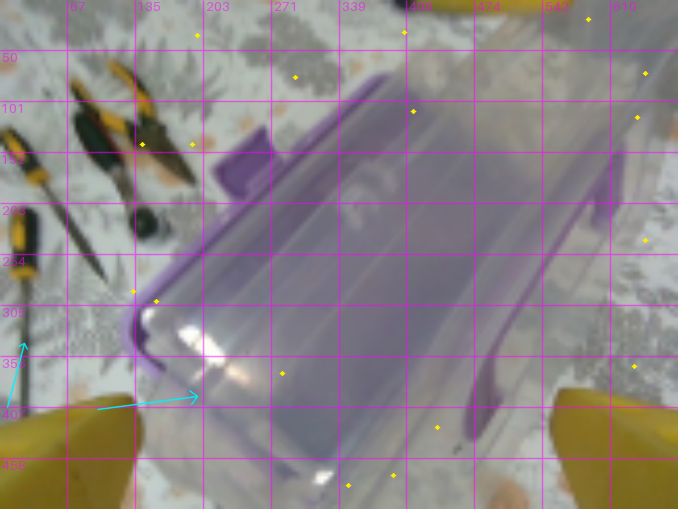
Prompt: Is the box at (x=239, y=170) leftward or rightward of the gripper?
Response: Left, I think.

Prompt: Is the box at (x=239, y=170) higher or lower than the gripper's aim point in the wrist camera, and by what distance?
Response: The box at (x=239, y=170) is 0.7 cm up.

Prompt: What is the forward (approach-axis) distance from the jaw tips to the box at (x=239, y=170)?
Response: Looks like 20.0 cm.

